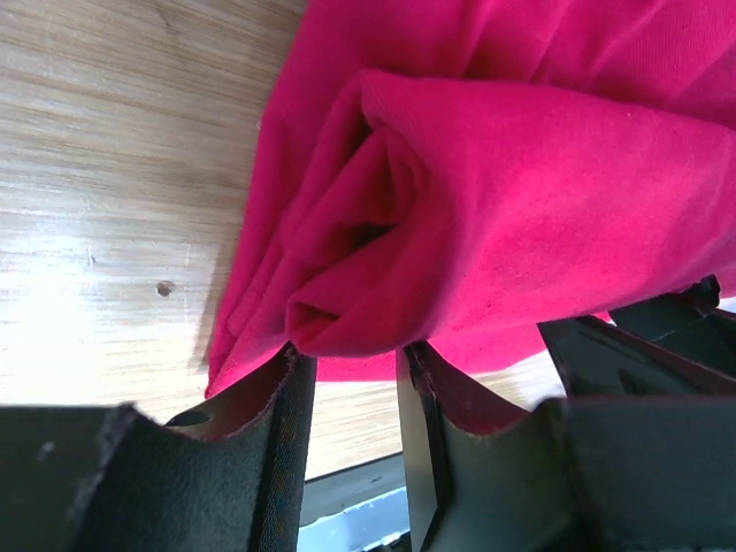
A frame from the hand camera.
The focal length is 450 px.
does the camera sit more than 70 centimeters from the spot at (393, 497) Nope.
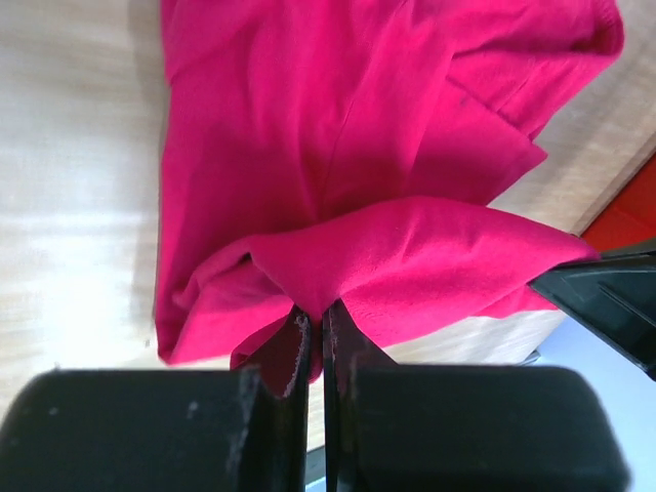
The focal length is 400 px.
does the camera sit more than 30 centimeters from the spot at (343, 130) Nope.
